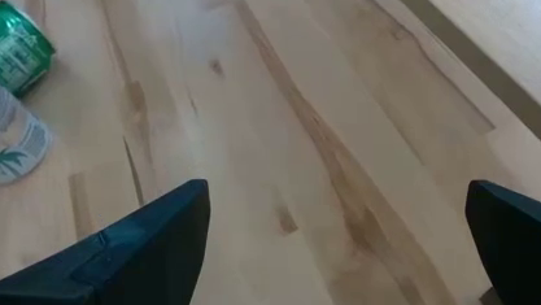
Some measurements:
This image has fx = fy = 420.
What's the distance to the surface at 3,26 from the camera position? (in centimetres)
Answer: From the lens, the surface at 3,26 is about 33.1 cm away.
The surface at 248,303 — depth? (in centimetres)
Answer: The distance from the camera to the surface at 248,303 comes out to 24.6 cm.
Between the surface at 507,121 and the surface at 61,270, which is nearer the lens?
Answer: Measured from the camera, the closer of the surface at 61,270 and the surface at 507,121 is the surface at 61,270.
